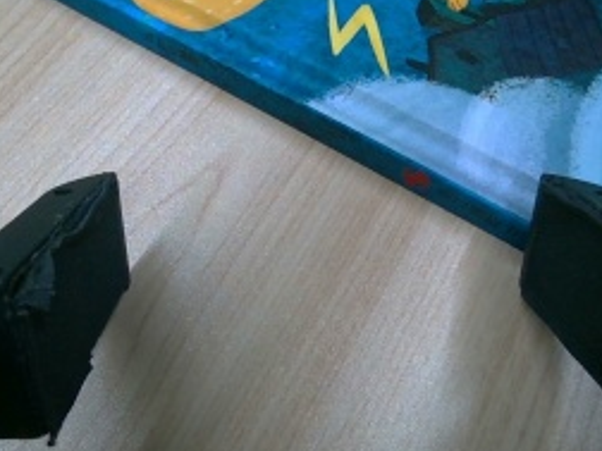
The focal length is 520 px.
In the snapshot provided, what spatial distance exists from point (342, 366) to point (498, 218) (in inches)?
1.73

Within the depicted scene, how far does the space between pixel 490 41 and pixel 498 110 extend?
0.019 meters

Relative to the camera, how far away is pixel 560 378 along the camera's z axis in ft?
0.320

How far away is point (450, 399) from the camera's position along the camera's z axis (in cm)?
9.6

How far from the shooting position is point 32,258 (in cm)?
6.4

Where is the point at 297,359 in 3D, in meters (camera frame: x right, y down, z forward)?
(-0.001, 0.025, 0.098)

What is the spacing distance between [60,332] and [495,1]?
121 mm

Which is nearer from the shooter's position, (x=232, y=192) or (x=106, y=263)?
(x=106, y=263)

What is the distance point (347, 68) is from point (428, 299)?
0.055 m

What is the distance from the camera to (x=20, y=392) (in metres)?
0.062

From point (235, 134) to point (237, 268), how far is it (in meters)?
0.032

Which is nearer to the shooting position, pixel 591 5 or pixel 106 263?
pixel 106 263

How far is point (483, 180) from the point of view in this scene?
0.356 ft

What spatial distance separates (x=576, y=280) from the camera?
0.082 metres

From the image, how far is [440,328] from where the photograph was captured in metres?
0.101

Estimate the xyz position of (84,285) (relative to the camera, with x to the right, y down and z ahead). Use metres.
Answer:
(-0.032, 0.009, 0.075)

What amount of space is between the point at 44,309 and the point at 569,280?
78mm

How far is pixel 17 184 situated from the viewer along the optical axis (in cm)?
11.1

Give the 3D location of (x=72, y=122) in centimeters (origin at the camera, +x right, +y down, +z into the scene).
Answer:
(-5.3, -2.4, 11.8)

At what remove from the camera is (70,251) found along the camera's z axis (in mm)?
72

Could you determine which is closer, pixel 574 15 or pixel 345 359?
pixel 345 359
